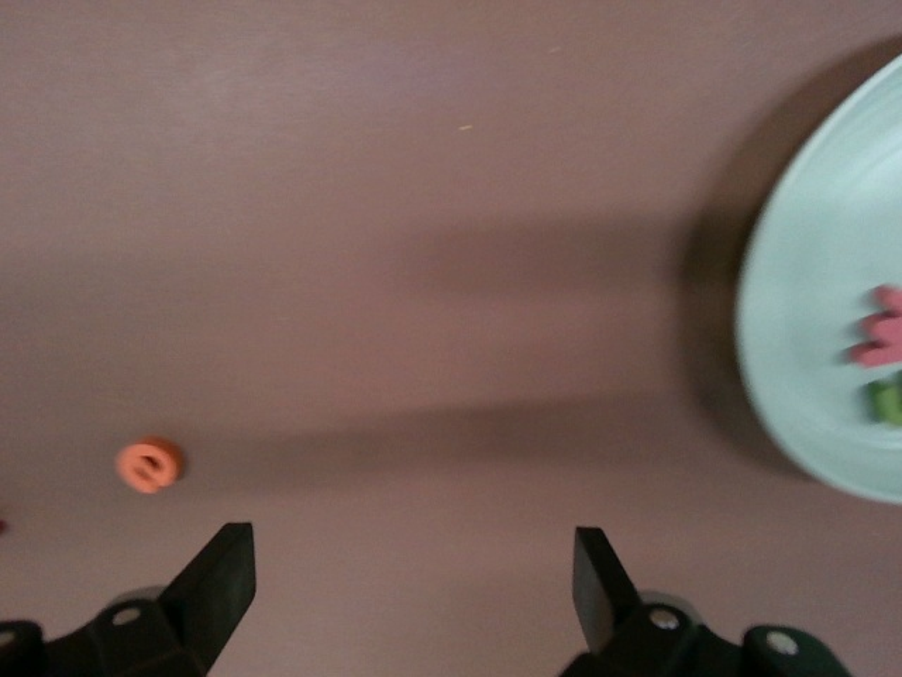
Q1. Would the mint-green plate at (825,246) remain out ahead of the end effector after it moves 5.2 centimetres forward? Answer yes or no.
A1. Yes.

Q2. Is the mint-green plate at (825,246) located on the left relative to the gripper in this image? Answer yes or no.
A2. No.

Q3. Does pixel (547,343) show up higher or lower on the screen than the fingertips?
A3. Higher.

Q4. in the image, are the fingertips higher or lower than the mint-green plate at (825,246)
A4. Lower.

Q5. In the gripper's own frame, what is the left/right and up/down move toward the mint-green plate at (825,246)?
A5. Right: 16.5 centimetres, up: 9.1 centimetres.

